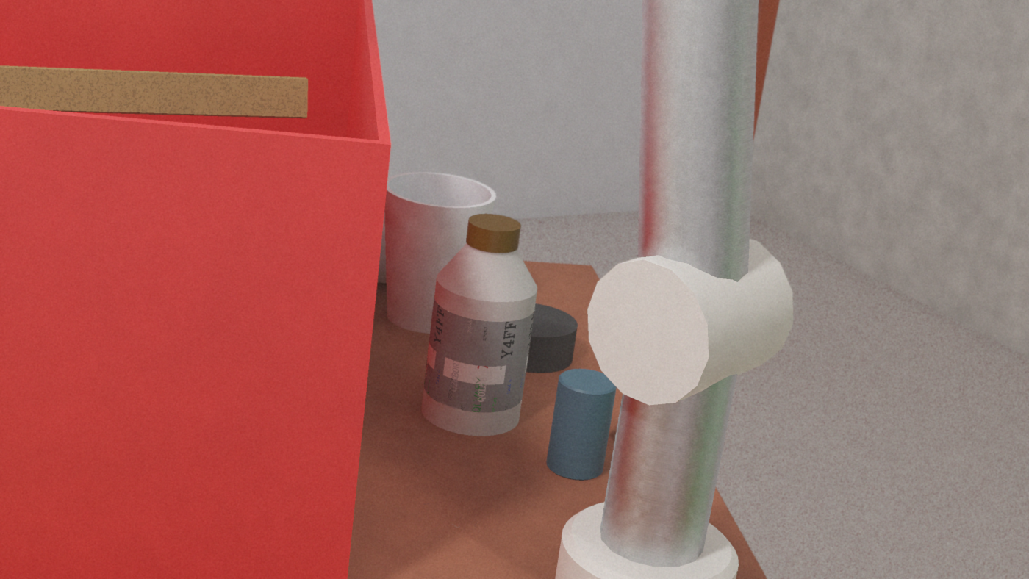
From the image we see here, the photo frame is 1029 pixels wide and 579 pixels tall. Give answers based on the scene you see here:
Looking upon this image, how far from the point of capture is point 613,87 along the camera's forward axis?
13.092ft

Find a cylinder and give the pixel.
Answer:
[581,424]

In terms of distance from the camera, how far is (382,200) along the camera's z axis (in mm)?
641

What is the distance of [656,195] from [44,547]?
310 mm

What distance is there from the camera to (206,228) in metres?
0.637

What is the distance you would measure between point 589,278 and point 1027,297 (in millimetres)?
2585

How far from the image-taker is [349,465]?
0.684 metres

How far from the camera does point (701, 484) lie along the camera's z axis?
700 millimetres

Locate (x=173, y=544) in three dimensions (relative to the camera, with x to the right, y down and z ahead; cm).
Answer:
(-15.2, 11.3, 68.9)

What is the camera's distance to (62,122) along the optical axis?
2.017 ft

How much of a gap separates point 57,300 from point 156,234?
5.1 centimetres

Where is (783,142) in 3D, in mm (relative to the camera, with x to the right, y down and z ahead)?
(721, -395, 4148)

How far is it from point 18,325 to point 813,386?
2.687m

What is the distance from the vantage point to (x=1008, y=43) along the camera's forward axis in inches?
137.32

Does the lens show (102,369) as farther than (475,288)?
No

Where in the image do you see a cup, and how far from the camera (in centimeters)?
(425, 238), 99.1 centimeters

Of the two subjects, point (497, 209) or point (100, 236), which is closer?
point (100, 236)

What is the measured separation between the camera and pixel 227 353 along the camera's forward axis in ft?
2.161

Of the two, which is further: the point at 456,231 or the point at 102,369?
the point at 456,231
